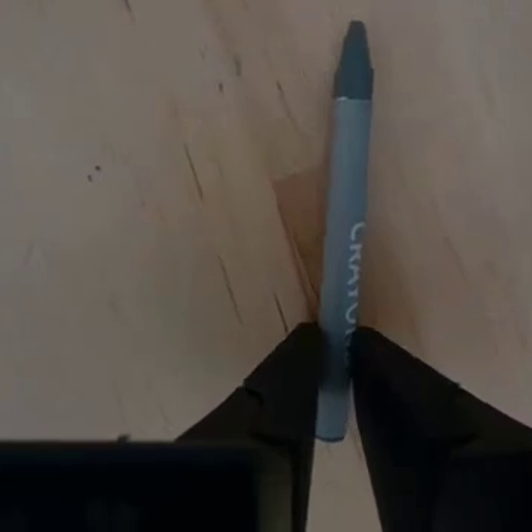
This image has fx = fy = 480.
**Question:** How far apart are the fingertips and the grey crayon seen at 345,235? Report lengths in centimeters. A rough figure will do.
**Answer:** 3 cm.

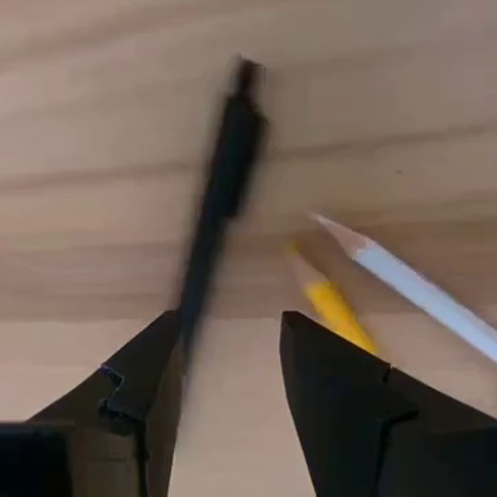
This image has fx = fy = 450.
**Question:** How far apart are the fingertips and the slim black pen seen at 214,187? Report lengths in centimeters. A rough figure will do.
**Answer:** 4 cm.

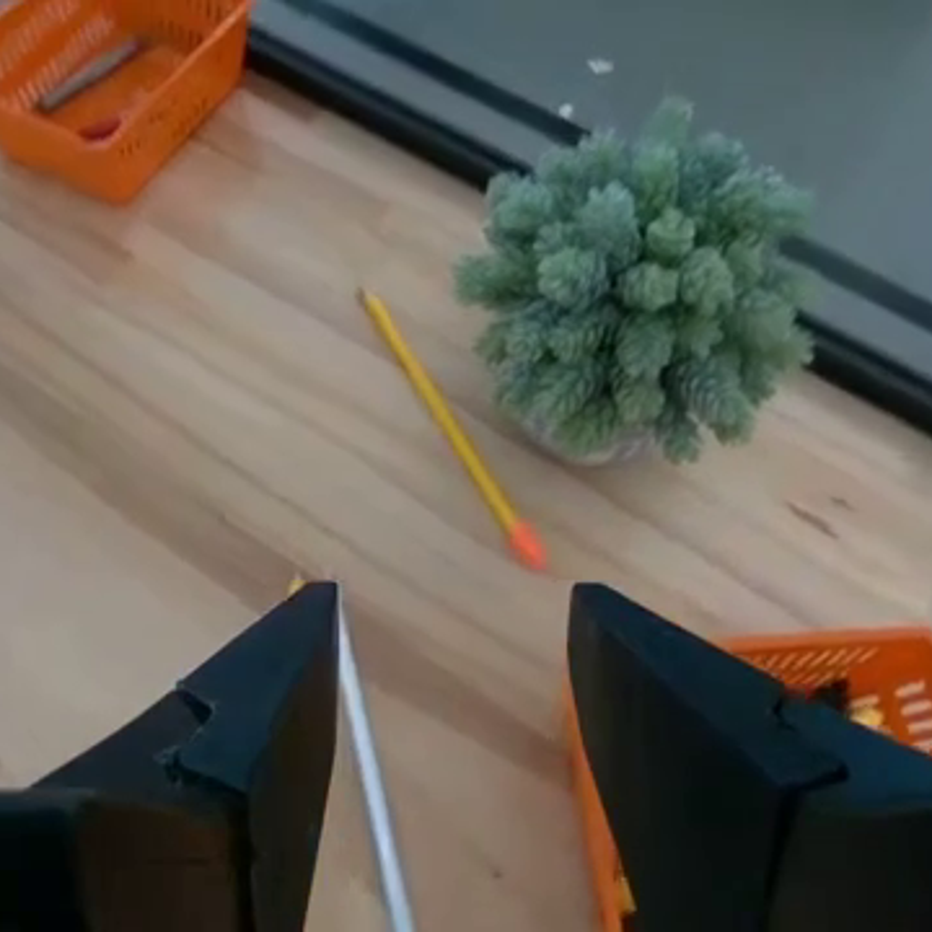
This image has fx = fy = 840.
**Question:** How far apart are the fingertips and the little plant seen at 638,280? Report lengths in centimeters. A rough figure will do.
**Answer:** 23 cm.

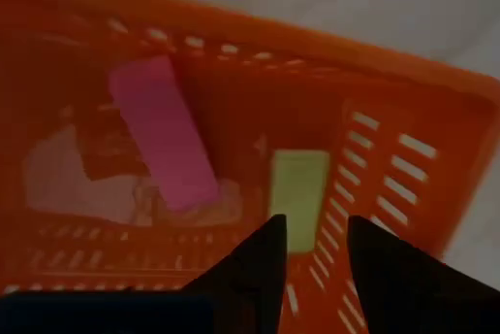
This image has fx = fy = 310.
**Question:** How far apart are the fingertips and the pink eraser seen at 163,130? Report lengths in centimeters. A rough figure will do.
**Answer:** 7 cm.

